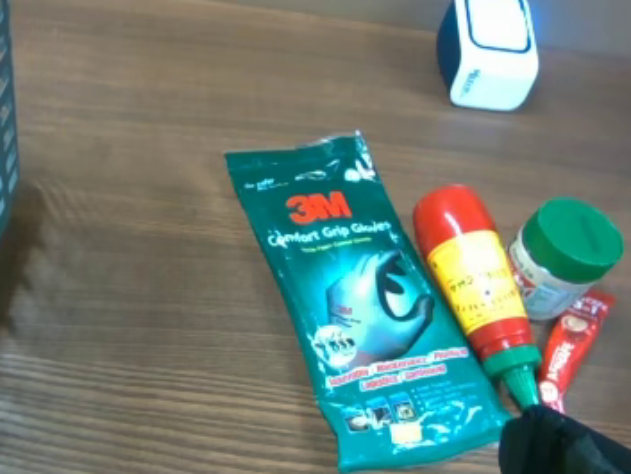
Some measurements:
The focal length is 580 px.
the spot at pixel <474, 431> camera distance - 16.2 in
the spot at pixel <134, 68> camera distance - 23.4 in
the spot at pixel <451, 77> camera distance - 26.3 in
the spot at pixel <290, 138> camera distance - 22.8 in
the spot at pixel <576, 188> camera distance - 24.8 in
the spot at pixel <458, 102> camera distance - 26.5 in
